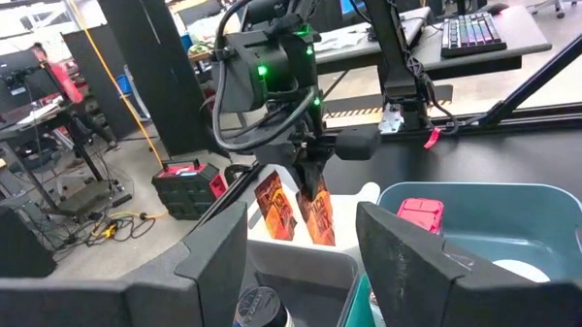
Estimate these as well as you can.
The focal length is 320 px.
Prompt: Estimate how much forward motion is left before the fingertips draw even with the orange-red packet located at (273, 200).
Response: The orange-red packet located at (273, 200): 33.9 cm.

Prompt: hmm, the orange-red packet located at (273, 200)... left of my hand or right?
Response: left

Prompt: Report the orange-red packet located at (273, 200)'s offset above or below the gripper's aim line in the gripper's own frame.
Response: Move the gripper 17.1 cm down.

